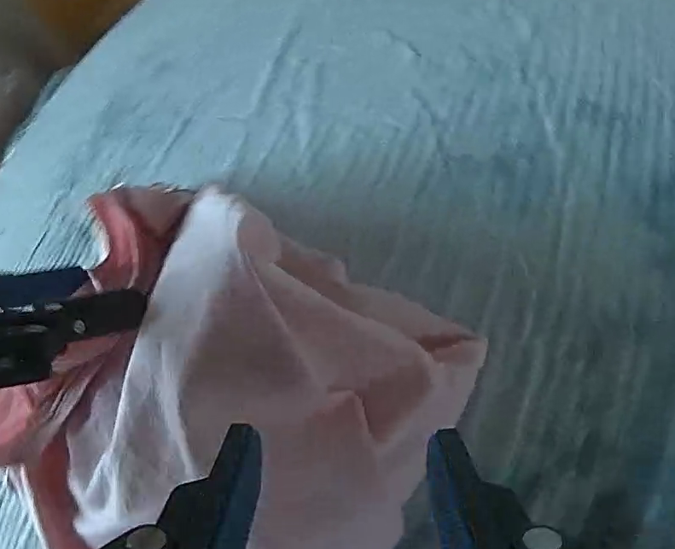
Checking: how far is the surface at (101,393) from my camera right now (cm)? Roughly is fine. 21
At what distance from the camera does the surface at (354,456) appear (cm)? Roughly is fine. 15
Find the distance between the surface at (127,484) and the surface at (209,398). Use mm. 46
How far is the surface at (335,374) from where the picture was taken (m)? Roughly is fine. 0.16
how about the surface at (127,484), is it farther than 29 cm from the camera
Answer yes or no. No
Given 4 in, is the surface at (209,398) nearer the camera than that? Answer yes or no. No
